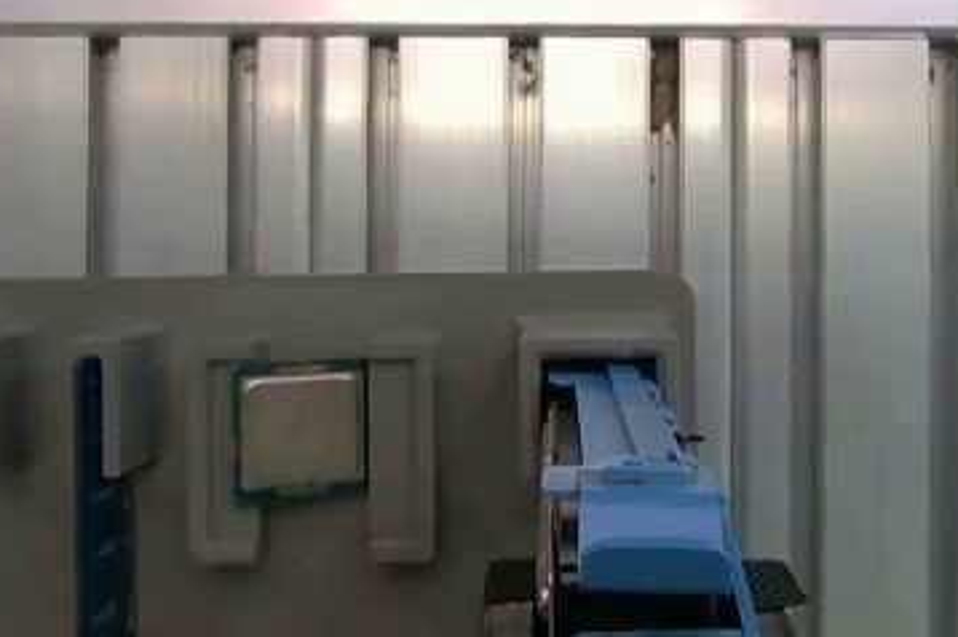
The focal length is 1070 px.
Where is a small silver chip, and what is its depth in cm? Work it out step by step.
Location: (298, 416)
Endpoints: (236, 432), (362, 432)
Size in the image = 362 - 236 = 126 px
Real size ≈ 3.3 cm
Distance = focal length * real size / size in the image = 1070 * 3.3 / 126 = 28.0 cm
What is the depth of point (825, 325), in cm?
30.2
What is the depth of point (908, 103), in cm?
30.4
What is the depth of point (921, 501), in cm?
30.0
